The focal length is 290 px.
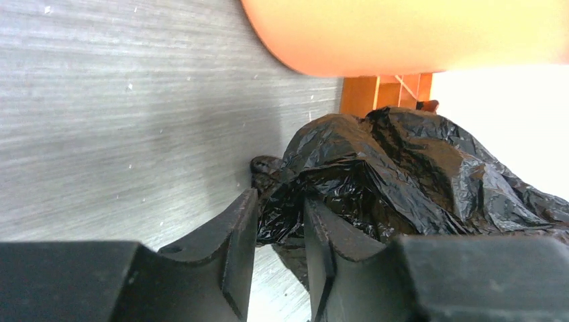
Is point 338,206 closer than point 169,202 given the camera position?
Yes

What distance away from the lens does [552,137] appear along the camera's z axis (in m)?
0.516

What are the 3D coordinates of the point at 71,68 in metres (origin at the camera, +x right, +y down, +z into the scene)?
(-0.122, -0.054, 0.164)

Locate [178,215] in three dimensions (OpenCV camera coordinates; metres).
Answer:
(-0.083, 0.041, 0.225)

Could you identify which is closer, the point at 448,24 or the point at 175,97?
the point at 448,24

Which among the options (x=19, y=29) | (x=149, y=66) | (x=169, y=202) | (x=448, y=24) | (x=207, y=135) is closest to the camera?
(x=19, y=29)

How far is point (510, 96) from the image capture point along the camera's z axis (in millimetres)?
543

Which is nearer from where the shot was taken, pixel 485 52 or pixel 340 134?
pixel 340 134

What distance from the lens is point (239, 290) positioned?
9.2 cm

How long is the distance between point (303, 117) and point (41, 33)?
0.239 m

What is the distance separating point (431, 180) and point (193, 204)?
0.570 feet

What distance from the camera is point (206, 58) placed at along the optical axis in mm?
231

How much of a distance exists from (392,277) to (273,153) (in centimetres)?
26.7

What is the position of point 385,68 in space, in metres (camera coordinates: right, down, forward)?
(0.084, -0.078, 0.239)

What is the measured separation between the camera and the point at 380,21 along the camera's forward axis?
0.626 ft

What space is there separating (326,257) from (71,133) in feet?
0.552

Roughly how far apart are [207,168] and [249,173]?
0.164ft

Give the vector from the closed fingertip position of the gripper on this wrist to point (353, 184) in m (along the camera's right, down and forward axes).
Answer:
(0.037, -0.007, -0.005)

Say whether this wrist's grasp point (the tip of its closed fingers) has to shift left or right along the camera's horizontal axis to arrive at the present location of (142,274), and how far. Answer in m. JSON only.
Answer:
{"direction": "left", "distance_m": 0.016}

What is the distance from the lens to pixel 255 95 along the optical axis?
0.276 meters

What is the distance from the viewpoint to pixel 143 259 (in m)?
0.037

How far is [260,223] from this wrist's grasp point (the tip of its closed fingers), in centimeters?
1.7

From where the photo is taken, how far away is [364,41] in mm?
212

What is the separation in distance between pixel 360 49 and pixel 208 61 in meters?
0.120

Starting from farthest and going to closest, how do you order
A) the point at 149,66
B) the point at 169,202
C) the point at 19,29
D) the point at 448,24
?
1. the point at 169,202
2. the point at 149,66
3. the point at 448,24
4. the point at 19,29

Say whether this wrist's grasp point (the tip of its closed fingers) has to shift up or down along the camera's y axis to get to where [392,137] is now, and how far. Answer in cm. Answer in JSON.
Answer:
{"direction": "up", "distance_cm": 3.4}

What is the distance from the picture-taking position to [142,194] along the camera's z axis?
0.202 m
